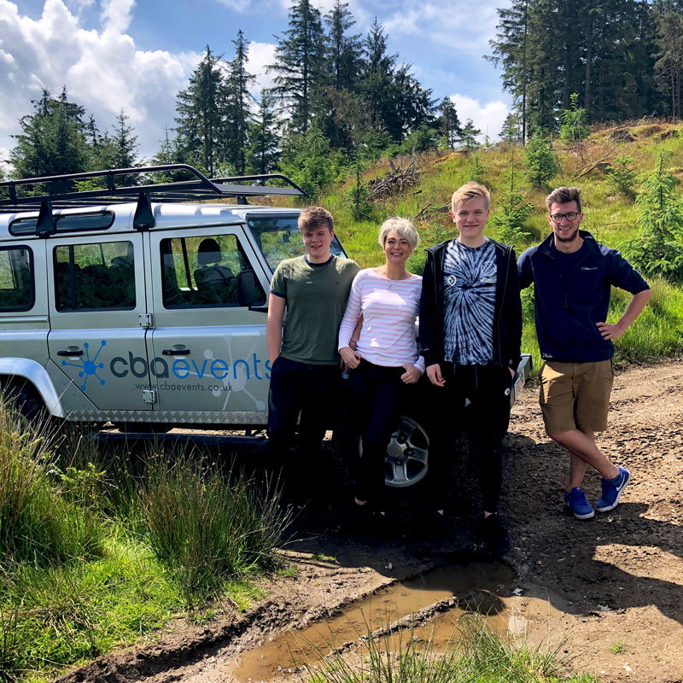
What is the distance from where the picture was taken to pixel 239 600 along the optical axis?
3.37 m

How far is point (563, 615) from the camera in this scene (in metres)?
3.22

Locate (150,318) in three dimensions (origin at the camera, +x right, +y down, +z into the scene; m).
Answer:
(-1.46, -0.17, 4.79)

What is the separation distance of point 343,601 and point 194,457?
2128mm

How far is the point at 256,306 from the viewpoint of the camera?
4504 mm

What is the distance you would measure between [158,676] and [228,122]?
4247 cm

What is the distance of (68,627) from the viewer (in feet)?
9.85

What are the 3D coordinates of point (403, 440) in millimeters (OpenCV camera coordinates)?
(430, 685, 4332)

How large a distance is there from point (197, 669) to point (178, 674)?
91 millimetres

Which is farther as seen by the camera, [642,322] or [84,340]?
[642,322]

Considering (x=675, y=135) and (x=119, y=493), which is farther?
(x=675, y=135)

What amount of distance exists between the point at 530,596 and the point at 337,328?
1958 millimetres

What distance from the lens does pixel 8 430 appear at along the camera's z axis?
409 centimetres

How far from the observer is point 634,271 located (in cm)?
400

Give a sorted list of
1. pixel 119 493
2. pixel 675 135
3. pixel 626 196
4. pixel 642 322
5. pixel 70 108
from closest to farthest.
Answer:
pixel 119 493
pixel 642 322
pixel 626 196
pixel 675 135
pixel 70 108

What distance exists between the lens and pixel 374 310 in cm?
390

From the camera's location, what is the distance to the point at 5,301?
523cm

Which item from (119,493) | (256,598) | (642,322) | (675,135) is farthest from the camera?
(675,135)

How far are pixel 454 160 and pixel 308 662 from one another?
67.3ft

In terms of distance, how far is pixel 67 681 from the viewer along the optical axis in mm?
2744

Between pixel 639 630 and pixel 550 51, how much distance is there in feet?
144

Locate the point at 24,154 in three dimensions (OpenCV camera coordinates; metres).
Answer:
(-14.43, -8.49, 28.38)

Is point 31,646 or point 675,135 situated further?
point 675,135
